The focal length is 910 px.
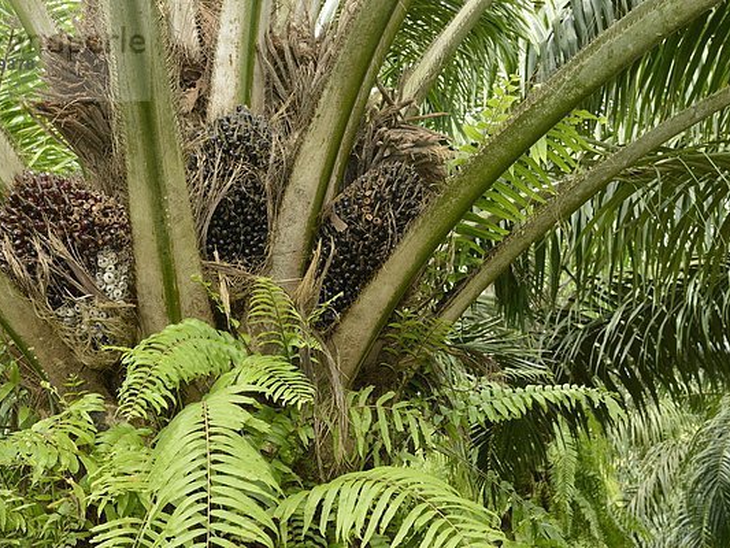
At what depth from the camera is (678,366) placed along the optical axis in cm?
406

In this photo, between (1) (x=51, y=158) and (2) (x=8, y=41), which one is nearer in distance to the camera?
(2) (x=8, y=41)

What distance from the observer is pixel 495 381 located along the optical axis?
2.34 m

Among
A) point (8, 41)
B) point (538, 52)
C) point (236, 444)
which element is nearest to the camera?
point (236, 444)

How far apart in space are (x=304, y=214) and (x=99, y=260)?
1.51 feet

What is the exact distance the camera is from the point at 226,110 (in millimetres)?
2301

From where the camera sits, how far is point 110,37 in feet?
5.78

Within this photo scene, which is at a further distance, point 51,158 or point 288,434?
point 51,158

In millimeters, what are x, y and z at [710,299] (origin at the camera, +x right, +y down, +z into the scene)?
(1406, 103, 3739)

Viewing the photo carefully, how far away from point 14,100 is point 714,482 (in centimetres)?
594

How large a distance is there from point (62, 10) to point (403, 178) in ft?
5.80

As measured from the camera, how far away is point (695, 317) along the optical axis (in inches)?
151

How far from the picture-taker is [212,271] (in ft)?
6.66

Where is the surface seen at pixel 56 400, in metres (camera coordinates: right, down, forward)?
(-0.68, 0.28, 2.02)

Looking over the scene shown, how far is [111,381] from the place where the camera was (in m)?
2.00

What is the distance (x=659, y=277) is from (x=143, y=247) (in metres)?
1.84

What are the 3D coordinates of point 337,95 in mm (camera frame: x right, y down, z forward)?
(-59, -386, 1973)

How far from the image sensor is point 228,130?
2.18 metres

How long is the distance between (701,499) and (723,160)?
520 centimetres

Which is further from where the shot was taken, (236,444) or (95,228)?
(95,228)

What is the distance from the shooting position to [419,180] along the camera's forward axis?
7.31 ft

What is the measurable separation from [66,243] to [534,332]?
2.65 metres

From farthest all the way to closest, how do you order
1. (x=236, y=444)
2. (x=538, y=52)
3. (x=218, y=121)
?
(x=538, y=52) > (x=218, y=121) > (x=236, y=444)
